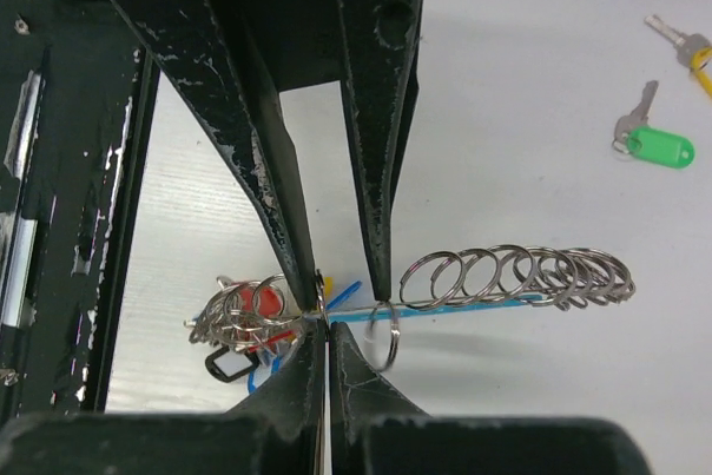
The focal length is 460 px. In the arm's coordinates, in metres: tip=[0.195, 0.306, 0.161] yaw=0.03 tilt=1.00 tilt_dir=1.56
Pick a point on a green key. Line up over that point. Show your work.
Green key: at (663, 147)
Where the gripper would land: (317, 328)
Offset right in the image ≈ 0.238 m
Offset up in the image ≈ 0.123 m
Image right, in the arm's axes = (cos(yaw), sin(yaw)) = (cos(0.03), sin(0.03)) = (1.000, 0.030)
Image up, in the arm's axes = (-sin(yaw), cos(yaw)) = (-0.030, 1.000)
Move = offset right × image right + offset up × image up = 0.238 × (1.000, 0.030) + 0.123 × (-0.030, 1.000) = (0.234, 0.130) m
Goal = tip + move = (0.195, 0.306) + (0.234, 0.130) = (0.429, 0.436) m
Length of the move = √(0.234² + 0.130²) = 0.268 m
Lined up before moving (within 0.02 m)? 0.268 ≥ 0.02, so no
